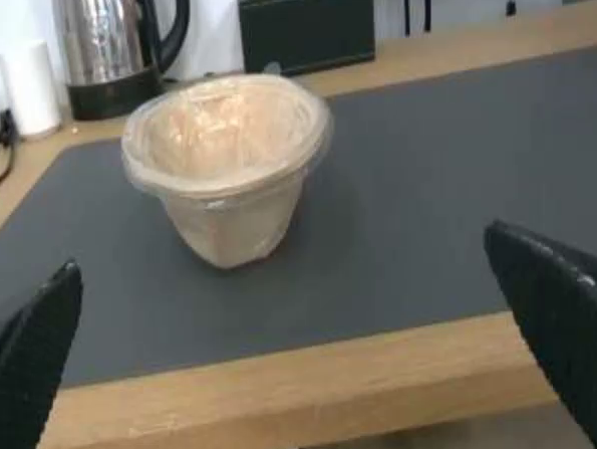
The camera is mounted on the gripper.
**Question:** Need depth of the point at x=144, y=278 from the camera.
**Answer:** 32.7 cm.

**Question:** From this vantage point, how far off is the point at x=558, y=203?
**Answer:** 35.0 cm.

**Question:** What distance is the point at x=120, y=29 from the camera at?
**Answer:** 66.4 cm.

